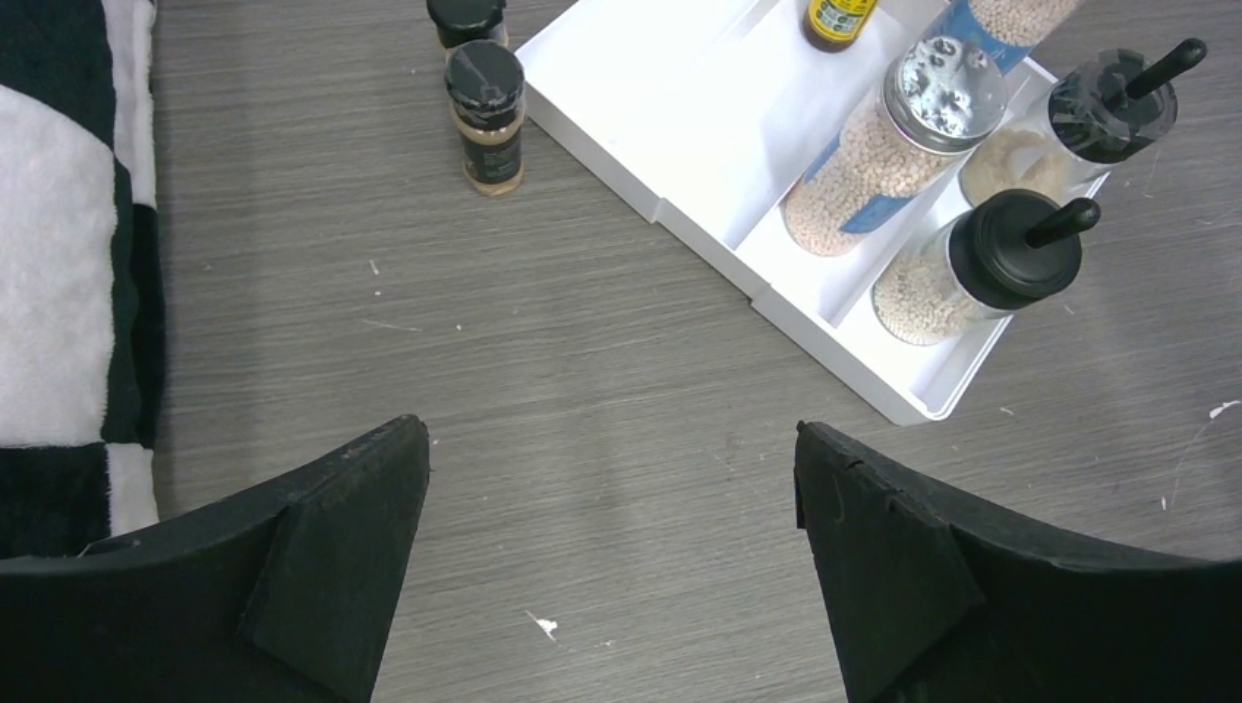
### Planning a pinch grasp on the silver lid seen at (946, 94): how wide is it in centimeters? Roughly is fine. Tell me briefly.
5 cm, roughly.

### What's the depth of the silver lid seen at (946, 94) in this frame in centimeters? Roughly is fine. Tell me briefly.
Roughly 30 cm from the viewpoint.

### Estimate the true distance between the silver lid seen at (946, 94) and the tray seen at (687, 101). (in centimeters) Roughly is fine. Tell me briefly.
They're about 20 cm apart.

